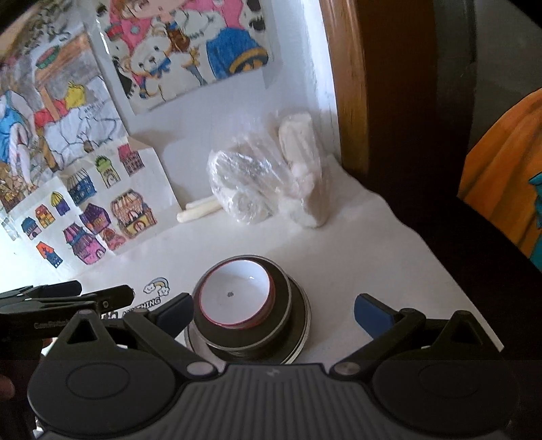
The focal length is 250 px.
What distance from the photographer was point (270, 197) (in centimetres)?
40.3

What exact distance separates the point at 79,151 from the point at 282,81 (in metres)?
0.394

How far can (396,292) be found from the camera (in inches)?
11.72

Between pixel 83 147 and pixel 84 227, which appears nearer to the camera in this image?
pixel 83 147

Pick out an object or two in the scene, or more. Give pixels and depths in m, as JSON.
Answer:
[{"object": "metal plate", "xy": [301, 338], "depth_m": 0.260}, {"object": "dark bowl", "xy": [279, 313], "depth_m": 0.257}]

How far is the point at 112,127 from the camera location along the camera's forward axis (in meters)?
0.330

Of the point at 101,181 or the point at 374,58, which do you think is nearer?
the point at 374,58

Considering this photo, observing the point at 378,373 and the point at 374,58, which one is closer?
the point at 378,373

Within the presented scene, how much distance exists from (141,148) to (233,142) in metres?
0.167

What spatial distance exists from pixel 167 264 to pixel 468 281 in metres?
0.650

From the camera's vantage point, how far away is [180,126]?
388mm

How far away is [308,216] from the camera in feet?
1.221

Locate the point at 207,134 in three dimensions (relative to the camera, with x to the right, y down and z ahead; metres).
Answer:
(-0.122, -0.183, 0.419)

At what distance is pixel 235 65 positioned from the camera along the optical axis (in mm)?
356

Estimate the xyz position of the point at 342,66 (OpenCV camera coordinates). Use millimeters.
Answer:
(114, -279, 335)

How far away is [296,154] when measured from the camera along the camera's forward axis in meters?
0.366

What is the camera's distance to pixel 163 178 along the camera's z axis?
0.433 metres

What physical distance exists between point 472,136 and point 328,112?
0.311m
